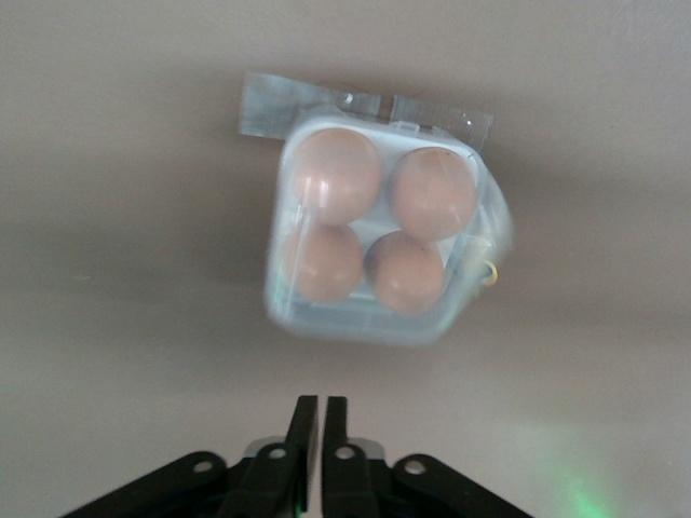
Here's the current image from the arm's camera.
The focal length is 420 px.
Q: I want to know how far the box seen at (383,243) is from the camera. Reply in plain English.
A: I'd say 8.8 inches.
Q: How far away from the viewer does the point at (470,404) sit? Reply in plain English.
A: About 14.5 inches.
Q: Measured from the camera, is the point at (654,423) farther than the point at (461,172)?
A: yes
